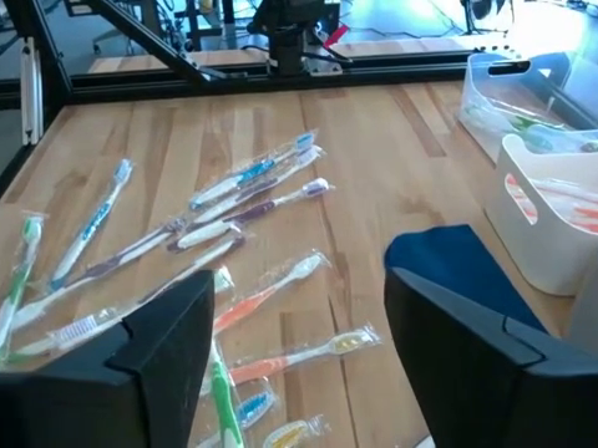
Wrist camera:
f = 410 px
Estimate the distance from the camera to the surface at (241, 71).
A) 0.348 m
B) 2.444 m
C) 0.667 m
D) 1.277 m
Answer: C
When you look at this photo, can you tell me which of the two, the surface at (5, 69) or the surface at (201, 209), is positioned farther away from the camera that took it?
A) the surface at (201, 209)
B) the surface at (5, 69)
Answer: B
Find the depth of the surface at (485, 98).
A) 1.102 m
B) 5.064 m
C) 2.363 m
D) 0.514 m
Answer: D
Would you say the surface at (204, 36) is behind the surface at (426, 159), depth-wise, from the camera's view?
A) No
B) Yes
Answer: B
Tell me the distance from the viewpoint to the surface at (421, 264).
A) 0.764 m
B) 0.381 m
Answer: B
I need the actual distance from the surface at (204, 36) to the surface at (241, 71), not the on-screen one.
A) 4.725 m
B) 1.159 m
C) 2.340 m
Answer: C
